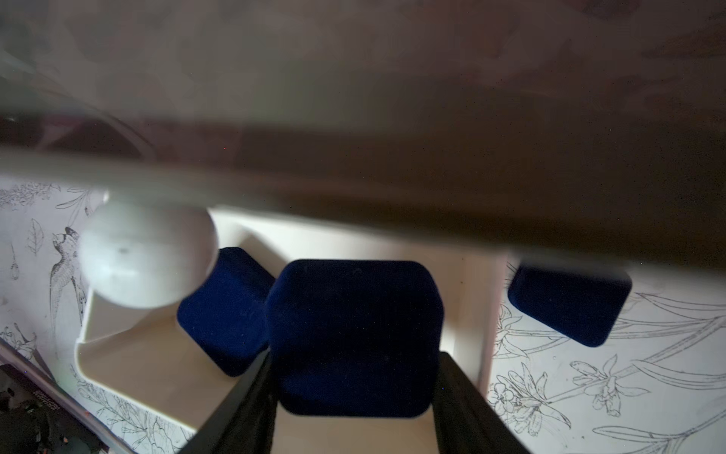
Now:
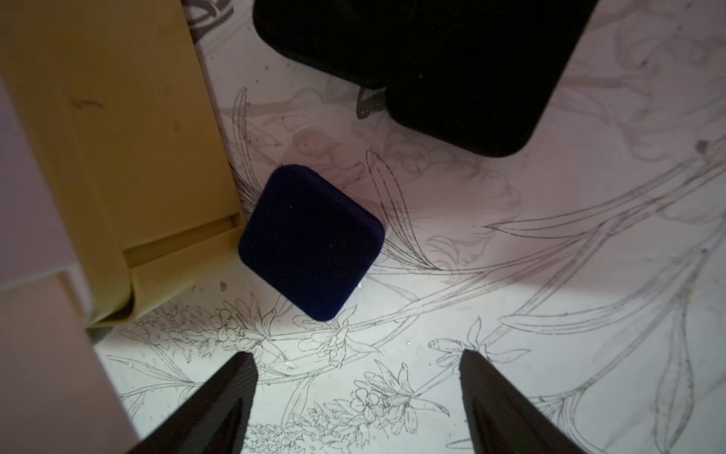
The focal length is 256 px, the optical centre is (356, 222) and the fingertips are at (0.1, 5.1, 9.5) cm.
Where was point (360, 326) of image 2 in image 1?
[519, 333]
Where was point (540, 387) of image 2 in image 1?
[651, 424]
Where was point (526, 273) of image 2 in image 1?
[659, 333]
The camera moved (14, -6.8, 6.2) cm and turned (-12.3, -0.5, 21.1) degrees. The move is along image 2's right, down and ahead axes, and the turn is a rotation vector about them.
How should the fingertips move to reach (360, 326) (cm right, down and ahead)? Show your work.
In image 1: (519, 333)
Lens distortion: small
With the camera's turn undone = (519, 333) rotated by (12.3, 0.5, -21.1) degrees = (534, 212)
Shift in x = 534 - 360 = 174 px
Pixels from centre = 534 - 356 = 178 px
Depth = (focal length * move right - pixels from centre * move ahead) / shift = (256 * 14 - 178 * 6.2) / 174 = (3584 - 1103.6) / 174 = 2480.4 / 174 = 14.3 cm
Right of the camera ≈ 0.2 cm
Down from the camera ≈ 5.4 cm
From the fingertips = (right, down, depth) - fingertips = (0.2, 5.4, 14.3) - (0.1, 5.1, 9.5) = (0.1, 0.3, 4.8) cm
Between the fingers? no
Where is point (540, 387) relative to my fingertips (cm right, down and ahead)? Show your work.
In image 1: (651, 424)
Lens distortion: small
With the camera's turn undone = (651, 424) rotated by (12.3, 0.5, -21.1) degrees = (669, 245)
Shift in y = 245 - 387 = -142 px
Pixels from centre = 245 - 222 = 23 px
Depth = (focal length * move down - pixels from centre * move ahead) / shift = (256 * (-6.8) - 23 * 6.2) / (-142) = (-1740.8 - 142.6) / (-142) = -1883.4 / (-142) = 13.3 cm
Right of the camera ≈ 9.6 cm
Down from the camera ≈ 8.1 cm
From the fingertips = (right, down, depth) - fingertips = (9.6, 8.1, 13.3) - (0.1, 5.1, 9.5) = (9.5, 3.0, 3.8) cm
Between the fingers? no
